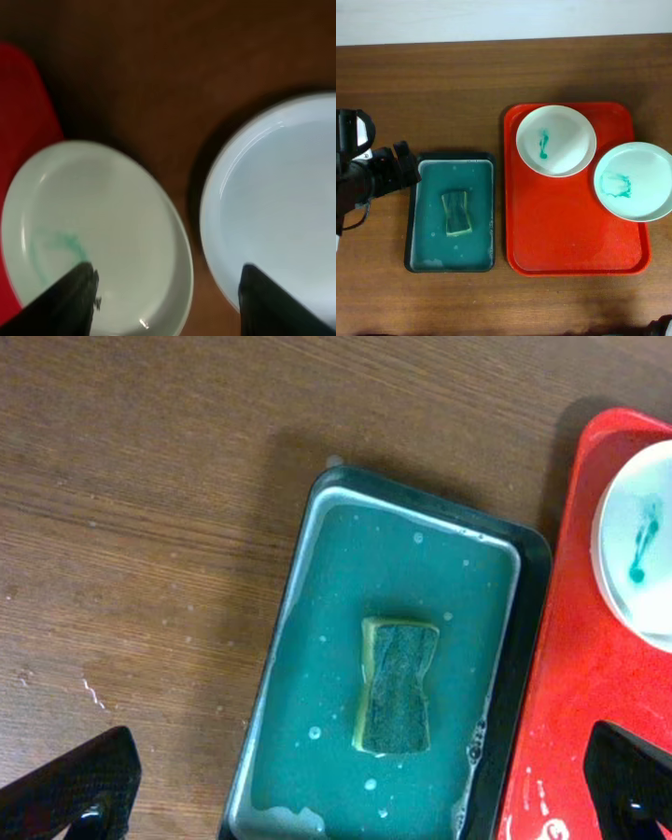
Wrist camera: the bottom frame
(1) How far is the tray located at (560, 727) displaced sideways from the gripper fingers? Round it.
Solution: 16 cm right
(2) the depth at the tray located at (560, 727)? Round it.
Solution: 38 cm
